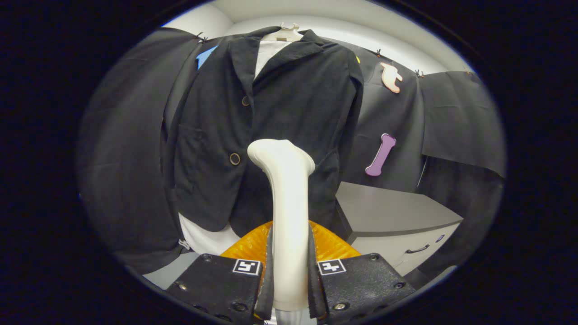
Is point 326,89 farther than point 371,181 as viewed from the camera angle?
No

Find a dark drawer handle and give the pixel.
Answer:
(417, 249)

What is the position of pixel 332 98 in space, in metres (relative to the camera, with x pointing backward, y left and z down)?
(-0.267, -0.083, -0.161)

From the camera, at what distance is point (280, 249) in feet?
0.30

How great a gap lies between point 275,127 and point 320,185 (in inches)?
6.15

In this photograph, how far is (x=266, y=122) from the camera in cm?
26.6

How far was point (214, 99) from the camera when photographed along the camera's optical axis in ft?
0.82

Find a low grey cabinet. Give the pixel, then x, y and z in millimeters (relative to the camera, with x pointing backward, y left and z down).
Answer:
(397,212), at (-274, -261, 136)

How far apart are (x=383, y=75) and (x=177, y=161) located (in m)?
1.15

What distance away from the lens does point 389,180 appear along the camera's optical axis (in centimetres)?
81.3

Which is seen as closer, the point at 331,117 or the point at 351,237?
the point at 351,237

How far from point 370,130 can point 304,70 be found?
2.131 ft

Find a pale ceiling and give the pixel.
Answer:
[343, 31]

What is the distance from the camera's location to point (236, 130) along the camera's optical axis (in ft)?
0.85

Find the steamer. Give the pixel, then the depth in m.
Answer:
(286, 212), 0.119 m

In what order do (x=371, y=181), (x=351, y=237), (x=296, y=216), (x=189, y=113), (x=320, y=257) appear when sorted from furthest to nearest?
(x=371, y=181), (x=189, y=113), (x=351, y=237), (x=296, y=216), (x=320, y=257)

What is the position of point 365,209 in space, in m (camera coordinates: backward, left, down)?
(-0.282, -0.162, 0.115)

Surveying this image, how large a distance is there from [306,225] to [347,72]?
1.210 ft

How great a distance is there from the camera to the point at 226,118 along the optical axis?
0.26 m

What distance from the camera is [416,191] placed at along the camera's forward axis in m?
0.73

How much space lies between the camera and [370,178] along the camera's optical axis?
0.84 meters
